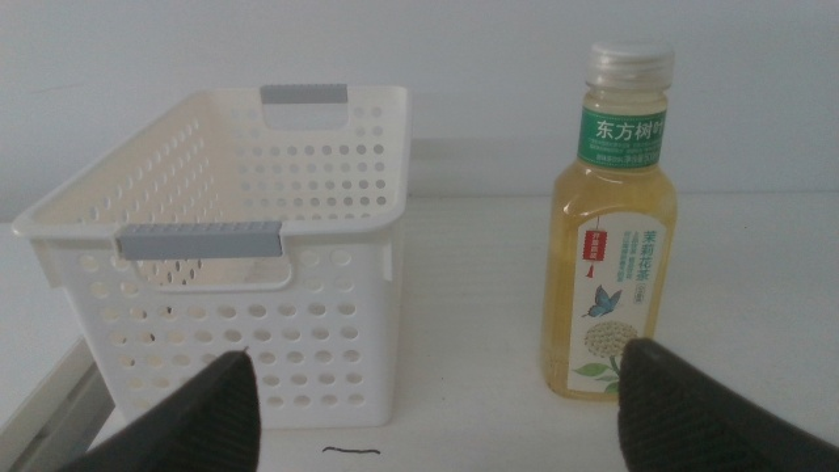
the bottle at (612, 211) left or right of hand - Right.
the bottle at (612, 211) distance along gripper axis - 7 in.
